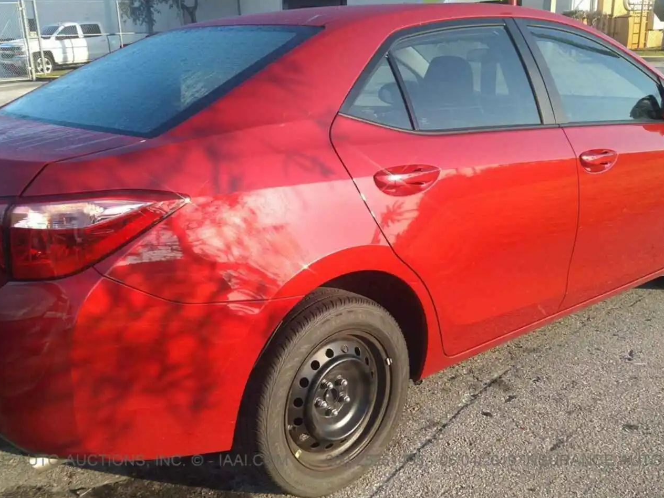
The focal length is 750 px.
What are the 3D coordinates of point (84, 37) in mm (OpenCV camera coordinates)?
(-9363, -7984, 28407)

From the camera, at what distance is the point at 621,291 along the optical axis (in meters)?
4.01

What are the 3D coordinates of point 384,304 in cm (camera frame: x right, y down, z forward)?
(20, 22, 290)

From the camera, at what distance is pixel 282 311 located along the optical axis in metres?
2.37

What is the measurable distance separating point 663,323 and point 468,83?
6.70 ft

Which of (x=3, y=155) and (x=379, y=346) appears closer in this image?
(x=3, y=155)

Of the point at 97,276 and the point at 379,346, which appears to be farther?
the point at 379,346

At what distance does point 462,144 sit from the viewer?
293 cm

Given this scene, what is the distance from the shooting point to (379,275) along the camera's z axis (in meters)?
2.71

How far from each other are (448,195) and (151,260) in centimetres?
121

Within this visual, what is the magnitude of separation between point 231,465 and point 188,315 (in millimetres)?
972

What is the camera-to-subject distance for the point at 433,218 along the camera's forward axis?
9.13 ft

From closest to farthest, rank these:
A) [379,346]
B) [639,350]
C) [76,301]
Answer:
[76,301] < [379,346] < [639,350]

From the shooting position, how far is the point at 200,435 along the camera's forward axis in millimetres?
2355

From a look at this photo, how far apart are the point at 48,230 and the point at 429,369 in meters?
1.63

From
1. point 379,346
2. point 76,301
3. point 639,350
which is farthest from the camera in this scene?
point 639,350

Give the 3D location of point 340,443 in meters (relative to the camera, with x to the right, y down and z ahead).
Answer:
(0.03, 0.72, 2.78)

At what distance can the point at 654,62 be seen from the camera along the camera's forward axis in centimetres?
2373

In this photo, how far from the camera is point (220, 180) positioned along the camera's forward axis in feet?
7.33

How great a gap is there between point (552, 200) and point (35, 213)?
213cm

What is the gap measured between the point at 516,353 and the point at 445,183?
146 cm

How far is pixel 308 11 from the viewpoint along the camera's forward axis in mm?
3176

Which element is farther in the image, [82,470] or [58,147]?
[82,470]
